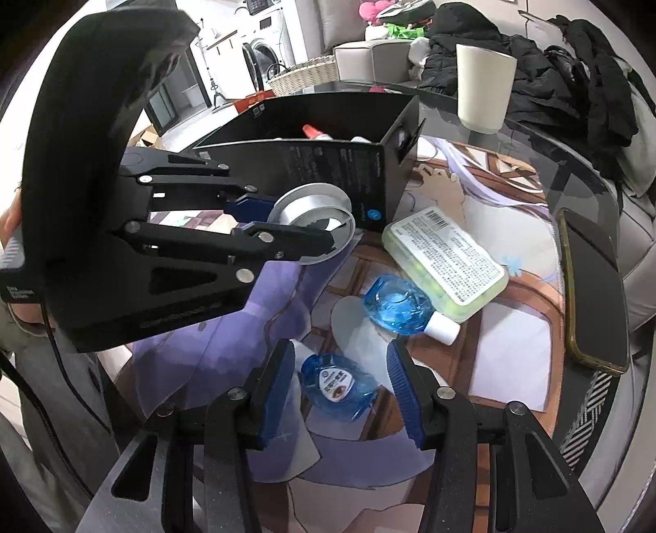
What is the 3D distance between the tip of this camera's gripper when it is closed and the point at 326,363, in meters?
0.011

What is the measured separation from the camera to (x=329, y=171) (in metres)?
0.149

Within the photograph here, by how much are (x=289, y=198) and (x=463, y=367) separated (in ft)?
0.448

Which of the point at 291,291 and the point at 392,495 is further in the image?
the point at 291,291

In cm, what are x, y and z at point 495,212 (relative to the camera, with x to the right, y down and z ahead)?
(13.4, -6.2, 18.1)

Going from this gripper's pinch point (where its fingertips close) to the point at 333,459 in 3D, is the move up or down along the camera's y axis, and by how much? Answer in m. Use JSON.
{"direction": "down", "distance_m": 0.055}

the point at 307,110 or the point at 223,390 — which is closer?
the point at 223,390

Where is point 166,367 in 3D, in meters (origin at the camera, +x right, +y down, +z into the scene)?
(-0.128, 0.061, 0.147)

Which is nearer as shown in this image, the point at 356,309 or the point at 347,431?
the point at 347,431

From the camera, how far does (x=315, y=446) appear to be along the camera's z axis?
11.3cm

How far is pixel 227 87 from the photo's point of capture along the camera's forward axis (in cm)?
191.4

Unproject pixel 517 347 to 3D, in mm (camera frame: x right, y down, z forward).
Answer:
(108, 39, 123)

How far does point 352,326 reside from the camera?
0.485 ft

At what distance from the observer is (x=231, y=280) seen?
0.289 ft

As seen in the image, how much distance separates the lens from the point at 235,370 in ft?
0.464

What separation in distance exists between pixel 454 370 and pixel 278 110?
11.90 inches

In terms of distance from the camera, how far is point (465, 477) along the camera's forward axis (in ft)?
0.142

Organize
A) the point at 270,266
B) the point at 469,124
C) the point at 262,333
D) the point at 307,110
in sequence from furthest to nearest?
1. the point at 469,124
2. the point at 307,110
3. the point at 270,266
4. the point at 262,333

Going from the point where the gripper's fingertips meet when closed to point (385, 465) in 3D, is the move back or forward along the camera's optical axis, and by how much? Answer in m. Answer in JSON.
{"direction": "back", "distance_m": 0.026}

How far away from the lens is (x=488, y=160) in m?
0.223

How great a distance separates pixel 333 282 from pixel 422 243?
63mm

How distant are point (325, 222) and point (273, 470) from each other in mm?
147

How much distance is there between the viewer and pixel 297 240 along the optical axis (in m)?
0.129

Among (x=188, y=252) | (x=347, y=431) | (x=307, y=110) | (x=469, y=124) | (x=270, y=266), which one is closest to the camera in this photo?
(x=188, y=252)

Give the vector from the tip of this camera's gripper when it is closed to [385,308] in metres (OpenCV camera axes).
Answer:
(0.025, -0.023, 0.012)

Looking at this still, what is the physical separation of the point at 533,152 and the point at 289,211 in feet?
1.173
